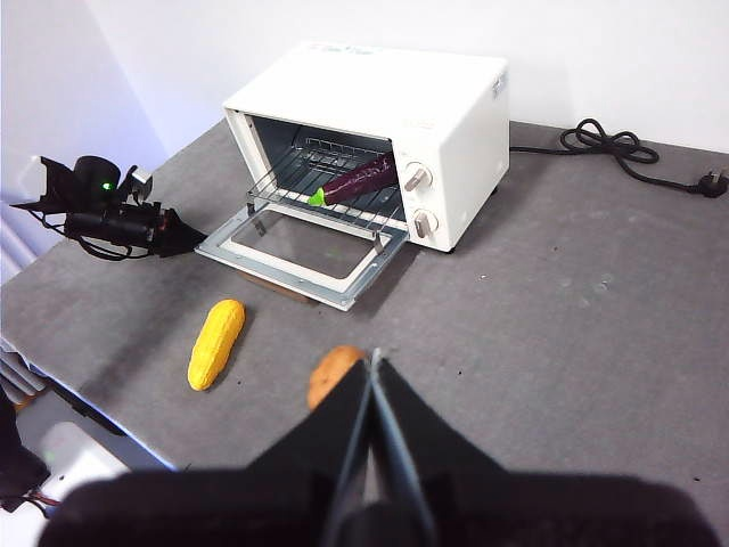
The camera sees the table at [570, 318] at a depth of 63 cm.
From where the picture was taken, the oven at [376, 84] is about 71 cm away.
The point at [219, 352] lies at roughly 66 cm from the camera.
Along the camera's viewing axis, the point at [336, 271] is 76 cm out.
Measured from the camera, the point at [347, 463] is 9 cm away.
